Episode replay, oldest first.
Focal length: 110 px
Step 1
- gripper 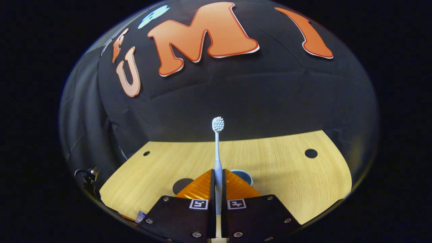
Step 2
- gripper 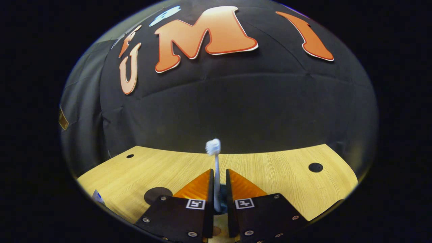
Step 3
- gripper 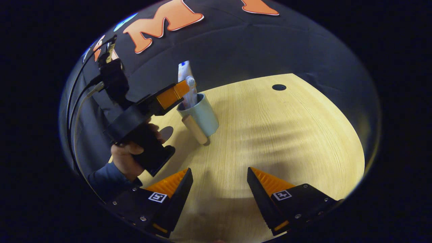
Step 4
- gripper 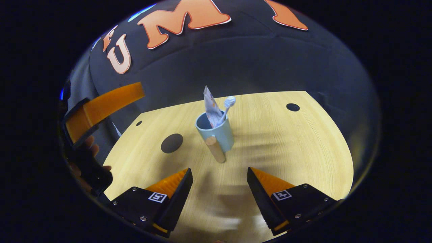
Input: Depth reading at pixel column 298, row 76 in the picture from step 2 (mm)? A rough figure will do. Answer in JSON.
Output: {"value_mm": 224}
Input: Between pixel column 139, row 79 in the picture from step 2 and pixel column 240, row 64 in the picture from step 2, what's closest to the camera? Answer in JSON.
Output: {"value": "pixel column 240, row 64 in the picture from step 2"}
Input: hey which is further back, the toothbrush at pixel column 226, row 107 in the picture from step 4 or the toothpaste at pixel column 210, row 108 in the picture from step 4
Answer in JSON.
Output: {"value": "toothpaste"}
